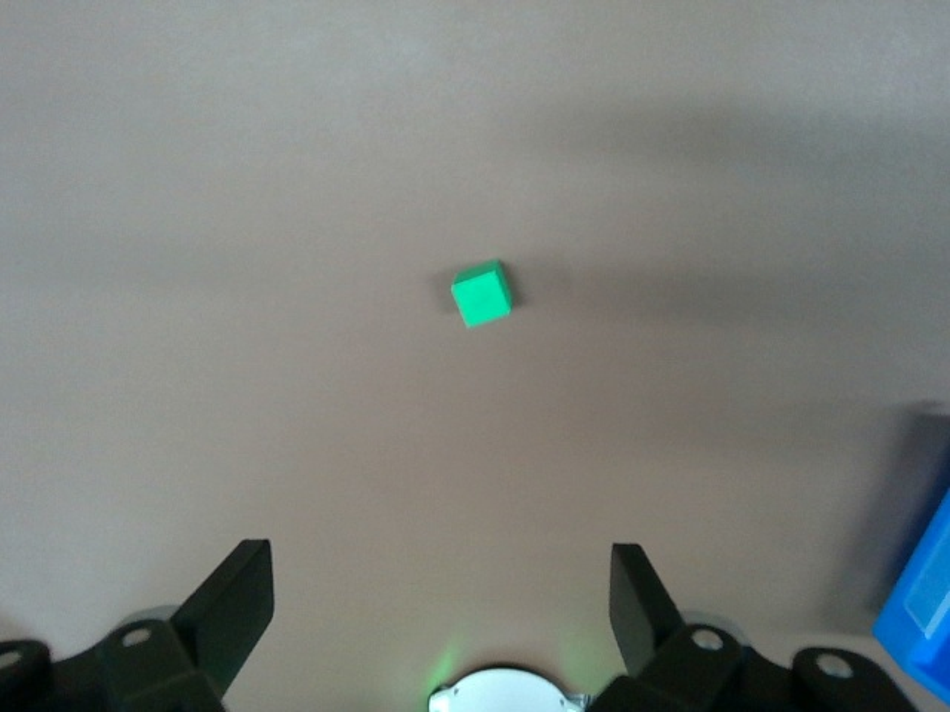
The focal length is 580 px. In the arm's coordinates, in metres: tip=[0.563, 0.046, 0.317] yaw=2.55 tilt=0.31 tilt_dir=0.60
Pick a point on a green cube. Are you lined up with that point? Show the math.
Green cube: at (480, 288)
Spot straight below the gripper: (509, 305)
Offset right in the image ≈ -0.022 m
Offset up in the image ≈ 0.013 m
Image right, in the arm's axes = (cos(yaw), sin(yaw)) = (cos(2.55), sin(2.55)) = (-0.830, 0.558)
Image up, in the arm's axes = (-sin(yaw), cos(yaw)) = (-0.558, -0.830)
Move = offset right × image right + offset up × image up = -0.022 × (-0.830, 0.558) + 0.013 × (-0.558, -0.830) = (0.011, -0.023) m
Goal = tip + move = (0.563, 0.046) + (0.011, -0.023) = (0.574, 0.023) m
Length of the move = √(0.011² + (-0.023)²) = 0.025 m
Lined up (within 0.02 m)? 0.025 ≥ 0.02, so no
